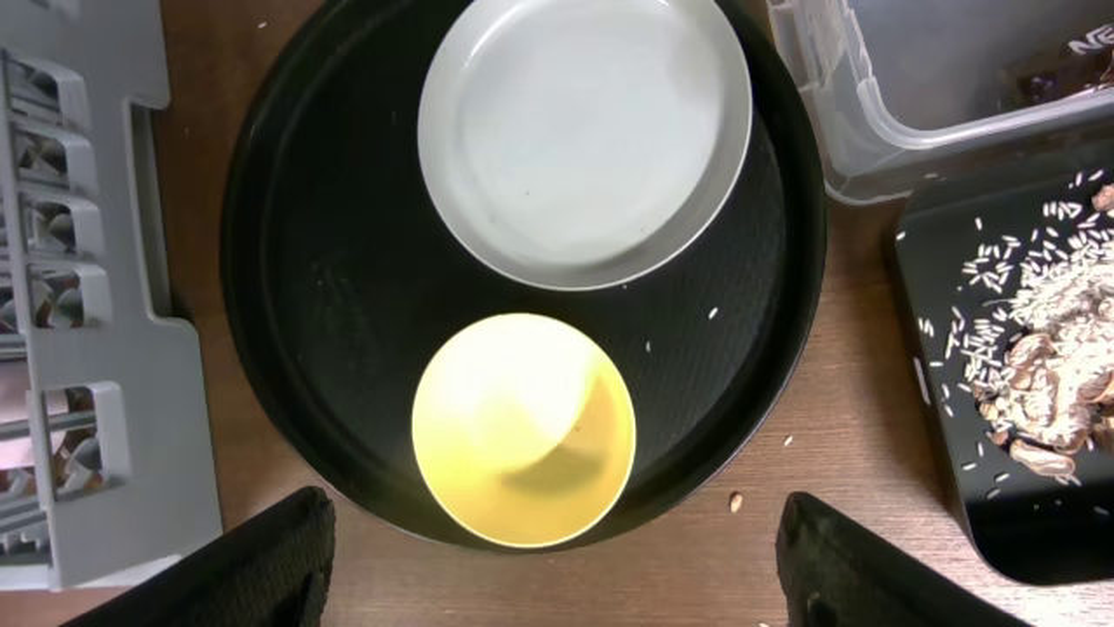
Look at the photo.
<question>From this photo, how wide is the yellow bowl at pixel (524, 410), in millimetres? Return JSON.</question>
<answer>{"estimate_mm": 120}</answer>
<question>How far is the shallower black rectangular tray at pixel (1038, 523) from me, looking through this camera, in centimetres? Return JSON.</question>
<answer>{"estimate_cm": 27.6}</answer>
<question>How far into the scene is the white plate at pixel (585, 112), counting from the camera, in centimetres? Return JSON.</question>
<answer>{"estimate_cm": 32.5}</answer>
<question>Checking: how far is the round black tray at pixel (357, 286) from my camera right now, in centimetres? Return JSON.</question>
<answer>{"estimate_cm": 36.3}</answer>
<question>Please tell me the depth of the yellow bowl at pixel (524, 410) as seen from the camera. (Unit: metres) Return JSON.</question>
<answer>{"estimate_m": 0.327}</answer>
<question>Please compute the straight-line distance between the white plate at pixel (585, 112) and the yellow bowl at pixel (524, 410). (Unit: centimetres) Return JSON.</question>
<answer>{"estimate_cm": 17.5}</answer>
